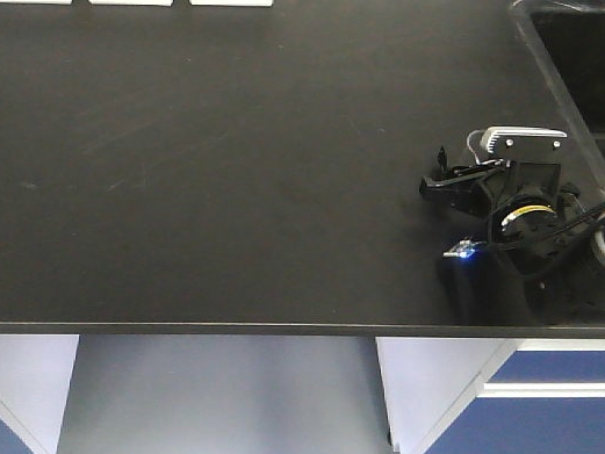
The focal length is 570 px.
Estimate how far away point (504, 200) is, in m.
0.56
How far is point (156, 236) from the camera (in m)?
0.62
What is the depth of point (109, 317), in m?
0.56
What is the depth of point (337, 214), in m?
0.64
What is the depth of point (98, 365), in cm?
132.7
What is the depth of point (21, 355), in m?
0.91
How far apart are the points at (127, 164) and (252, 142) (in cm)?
15.8
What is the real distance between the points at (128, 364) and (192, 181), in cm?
80.2
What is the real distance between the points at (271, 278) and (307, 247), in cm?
5.6
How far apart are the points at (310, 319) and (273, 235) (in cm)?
10.7
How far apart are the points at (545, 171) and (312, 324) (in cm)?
26.7
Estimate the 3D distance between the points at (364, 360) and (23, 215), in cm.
94.3
